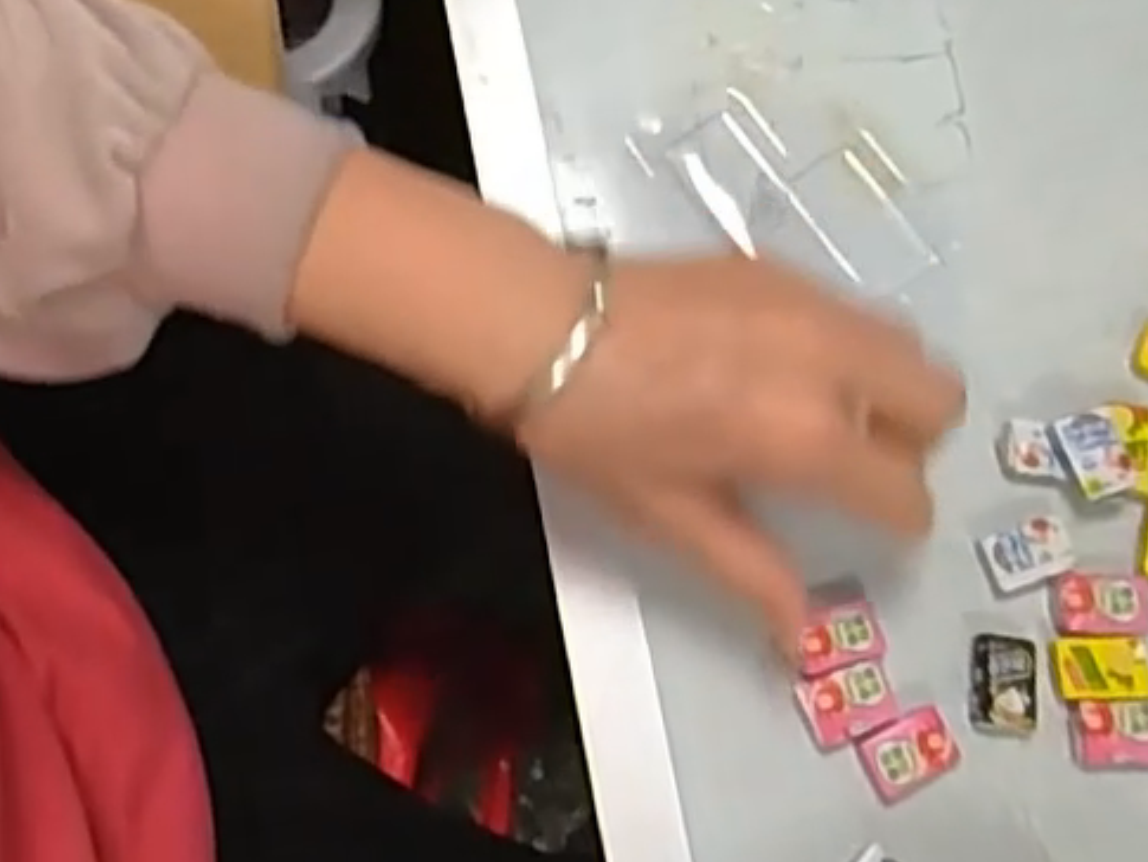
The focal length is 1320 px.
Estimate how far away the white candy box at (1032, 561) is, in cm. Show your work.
Opposite edges: (984, 571), (1070, 537)
Physical span ≈ 2.8 cm
Span in pixels = √((1070 - 984)² + (571 - 537)²) = 92 px
Depth = focal length · physical span / span in pixels = 1320 · 2.8 / 92 = 40.2 cm
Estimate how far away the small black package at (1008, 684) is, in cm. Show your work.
Opposite edges: (1002, 633), (1002, 736)
Physical span ≈ 3.0 cm
Span in pixels = 736 - 633 = 103 px
Depth = focal length · physical span / span in pixels = 1320 · 3.0 / 103 = 38.4 cm
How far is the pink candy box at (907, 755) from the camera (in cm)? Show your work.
Opposite edges: (867, 778), (951, 728)
Physical span ≈ 2.8 cm
Span in pixels = √((951 - 867)² + (778 - 728)²) = 98 px
Depth = focal length · physical span / span in pixels = 1320 · 2.8 / 98 = 37.7 cm
